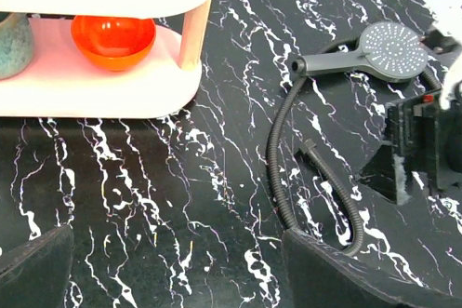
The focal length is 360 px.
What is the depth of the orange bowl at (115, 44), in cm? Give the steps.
Real size ≈ 10.0 cm
Edge pixels: (74, 42), (151, 45)
Apparent size = √((151 − 74)² + (45 − 42)²) = 77 px
Distance = focal length × real size ÷ apparent size = 360 × 10.0 ÷ 77 = 46.8 cm
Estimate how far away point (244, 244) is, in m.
0.453
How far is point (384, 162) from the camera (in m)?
0.367
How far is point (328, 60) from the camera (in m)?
0.575
